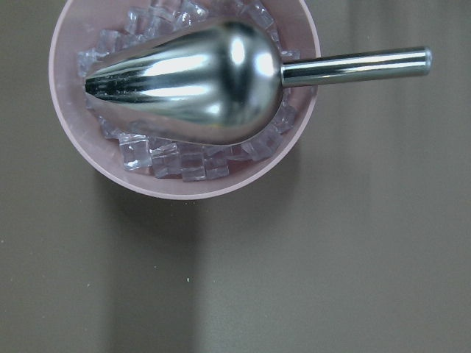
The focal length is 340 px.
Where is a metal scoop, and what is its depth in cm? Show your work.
Location: (208, 84)
Opposite edges: (241, 21), (273, 115)
Span in the image = sqrt((273 - 241)^2 + (115 - 21)^2) = 99 px
True span ≈ 6.9 cm
Depth = focal length * true span / span in the image = 340 * 6.9 / 99 = 23.7 cm
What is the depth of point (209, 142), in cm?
25.8
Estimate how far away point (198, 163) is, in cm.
29.4
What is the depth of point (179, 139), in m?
0.266
